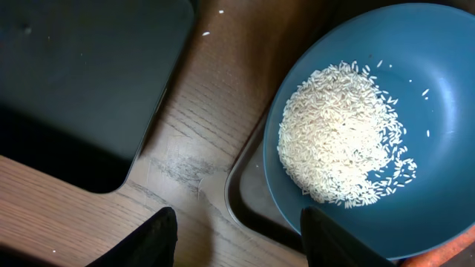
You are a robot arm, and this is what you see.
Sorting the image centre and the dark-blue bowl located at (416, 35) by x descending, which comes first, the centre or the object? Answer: the object
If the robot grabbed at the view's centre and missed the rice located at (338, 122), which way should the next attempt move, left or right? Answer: right
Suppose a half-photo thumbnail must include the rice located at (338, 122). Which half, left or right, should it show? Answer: right
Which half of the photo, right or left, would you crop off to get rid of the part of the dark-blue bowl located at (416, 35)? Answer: right
